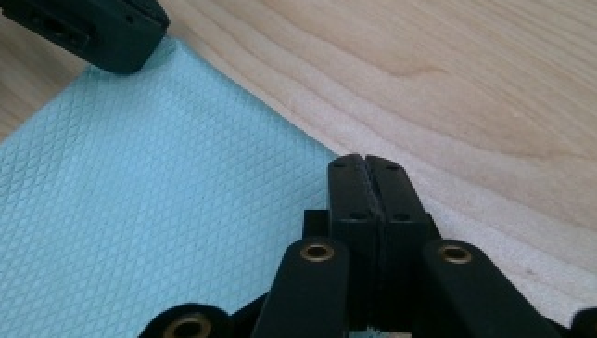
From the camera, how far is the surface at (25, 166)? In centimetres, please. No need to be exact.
14 cm.
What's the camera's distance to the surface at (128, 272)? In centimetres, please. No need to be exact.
10 cm.
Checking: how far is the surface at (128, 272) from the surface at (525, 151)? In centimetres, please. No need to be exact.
12 cm.
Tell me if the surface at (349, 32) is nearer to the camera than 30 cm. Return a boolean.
True
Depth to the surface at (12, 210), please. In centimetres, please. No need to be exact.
13 cm.
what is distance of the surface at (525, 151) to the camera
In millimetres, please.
123 mm.
